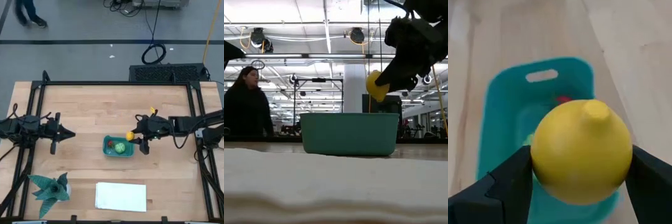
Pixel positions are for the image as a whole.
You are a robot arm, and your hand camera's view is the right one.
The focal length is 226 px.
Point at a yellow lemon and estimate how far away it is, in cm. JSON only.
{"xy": [581, 151], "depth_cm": 8.1}
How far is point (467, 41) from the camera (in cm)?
36.4
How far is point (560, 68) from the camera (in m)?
0.227
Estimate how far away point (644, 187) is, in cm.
8.2
